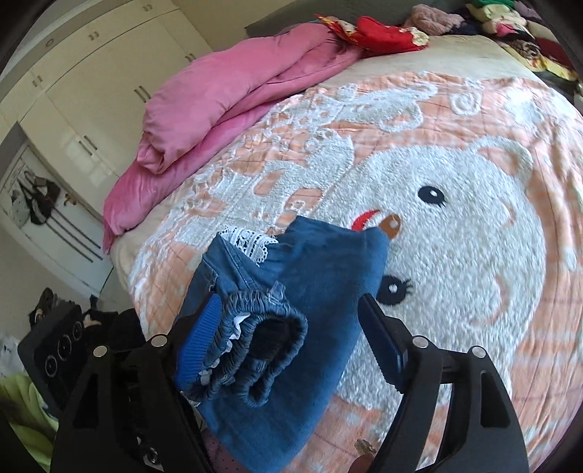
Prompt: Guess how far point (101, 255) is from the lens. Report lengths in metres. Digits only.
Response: 2.099

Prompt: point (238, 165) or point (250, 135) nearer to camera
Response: point (238, 165)

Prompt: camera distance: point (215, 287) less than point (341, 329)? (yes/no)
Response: No.

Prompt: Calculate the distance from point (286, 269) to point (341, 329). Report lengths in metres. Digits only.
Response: 0.081

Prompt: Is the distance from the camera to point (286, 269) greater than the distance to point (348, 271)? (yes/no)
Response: Yes.

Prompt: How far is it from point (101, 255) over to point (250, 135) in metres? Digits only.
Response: 2.821

